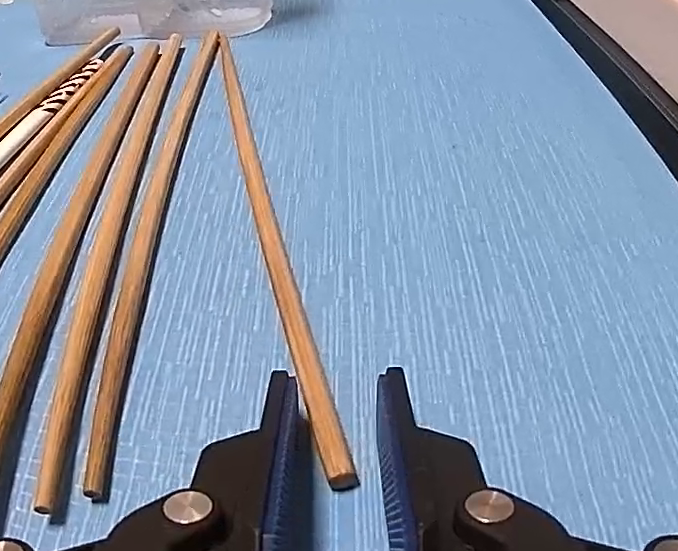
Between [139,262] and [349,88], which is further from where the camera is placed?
[349,88]

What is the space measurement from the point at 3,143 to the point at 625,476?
0.243 meters

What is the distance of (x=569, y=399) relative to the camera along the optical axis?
13.4 centimetres

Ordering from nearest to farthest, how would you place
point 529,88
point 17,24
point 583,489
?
1. point 583,489
2. point 529,88
3. point 17,24

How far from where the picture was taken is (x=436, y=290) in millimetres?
162

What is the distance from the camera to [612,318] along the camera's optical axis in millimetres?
152

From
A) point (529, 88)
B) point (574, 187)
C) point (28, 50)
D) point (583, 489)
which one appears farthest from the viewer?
point (28, 50)

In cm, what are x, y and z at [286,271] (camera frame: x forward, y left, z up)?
(16.6, 1.4, 0.1)

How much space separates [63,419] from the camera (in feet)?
0.411

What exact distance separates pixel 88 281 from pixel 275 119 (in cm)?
10.6

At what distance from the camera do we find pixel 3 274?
16.5cm

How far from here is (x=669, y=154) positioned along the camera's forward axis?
0.207 meters

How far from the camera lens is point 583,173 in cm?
20.3

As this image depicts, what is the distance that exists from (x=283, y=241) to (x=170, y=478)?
0.262 ft

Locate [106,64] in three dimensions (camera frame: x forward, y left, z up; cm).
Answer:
(27.4, 11.5, 10.3)

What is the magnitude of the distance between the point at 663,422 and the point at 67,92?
266 mm

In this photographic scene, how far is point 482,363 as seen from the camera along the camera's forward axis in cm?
14.4

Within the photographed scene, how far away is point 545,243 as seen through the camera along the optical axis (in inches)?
6.89

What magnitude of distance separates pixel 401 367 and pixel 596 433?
4.9 centimetres

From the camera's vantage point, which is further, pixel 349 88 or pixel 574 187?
pixel 349 88

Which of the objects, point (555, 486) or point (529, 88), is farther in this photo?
point (529, 88)

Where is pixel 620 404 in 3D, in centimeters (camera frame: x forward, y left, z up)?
(13.3, -6.6, -3.1)

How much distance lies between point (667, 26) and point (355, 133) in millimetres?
132
